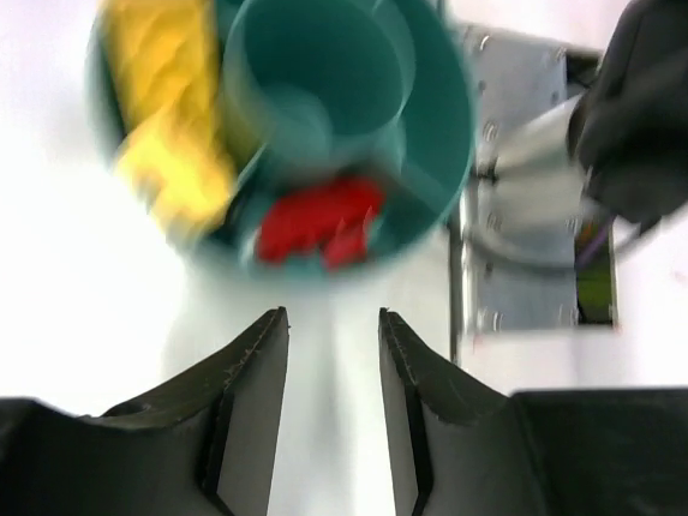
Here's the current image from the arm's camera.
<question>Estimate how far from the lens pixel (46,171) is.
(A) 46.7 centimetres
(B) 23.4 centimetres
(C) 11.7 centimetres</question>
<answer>(B)</answer>
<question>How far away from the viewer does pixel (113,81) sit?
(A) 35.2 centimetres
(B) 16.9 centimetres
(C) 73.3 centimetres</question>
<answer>(B)</answer>
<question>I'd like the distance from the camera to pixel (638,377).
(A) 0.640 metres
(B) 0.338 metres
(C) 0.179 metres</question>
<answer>(B)</answer>
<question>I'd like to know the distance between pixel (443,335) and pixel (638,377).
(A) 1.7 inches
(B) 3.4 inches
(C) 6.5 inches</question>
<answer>(C)</answer>
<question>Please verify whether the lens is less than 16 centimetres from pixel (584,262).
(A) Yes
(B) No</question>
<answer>(B)</answer>
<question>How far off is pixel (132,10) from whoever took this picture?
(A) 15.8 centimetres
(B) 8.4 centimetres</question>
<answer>(A)</answer>
